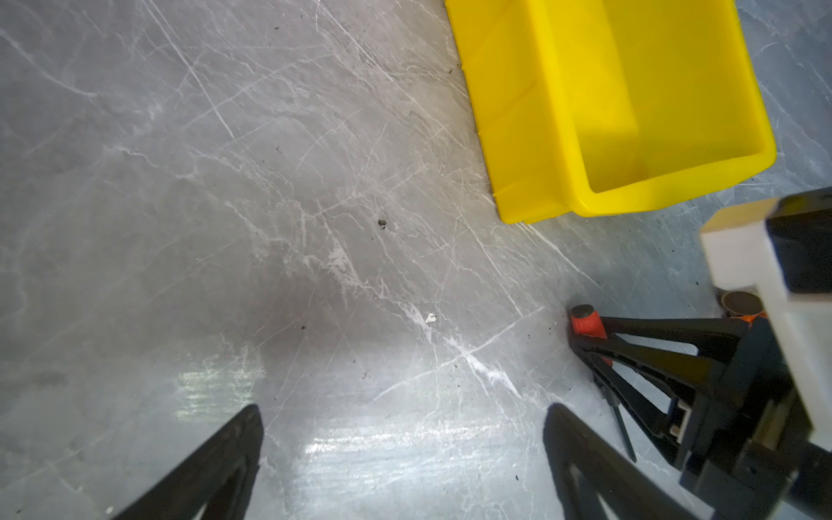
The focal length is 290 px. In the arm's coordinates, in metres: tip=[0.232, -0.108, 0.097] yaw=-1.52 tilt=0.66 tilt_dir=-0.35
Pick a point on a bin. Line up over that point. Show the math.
Bin: at (616, 102)
Spot straight below the gripper: (363, 365)
Gap right in the image ≈ 0.221 m
Gap up in the image ≈ 0.198 m
Image right, in the arm's axes = (cos(yaw), sin(yaw)) = (cos(-1.52), sin(-1.52)) = (0.051, -0.999)
Image up, in the arm's axes = (-sin(yaw), cos(yaw)) = (0.999, 0.051)
Move = gap right · image right + gap up · image up = 0.221 · (0.051, -0.999) + 0.198 · (0.999, 0.051) = (0.209, -0.211) m
Goal = tip + move = (0.232, -0.108) + (0.209, -0.211) = (0.441, -0.319) m
Length of the move = √(0.209² + (-0.211)²) = 0.297 m
Lined up before the move (within 0.02 m)? 0.297 ≥ 0.02, so no
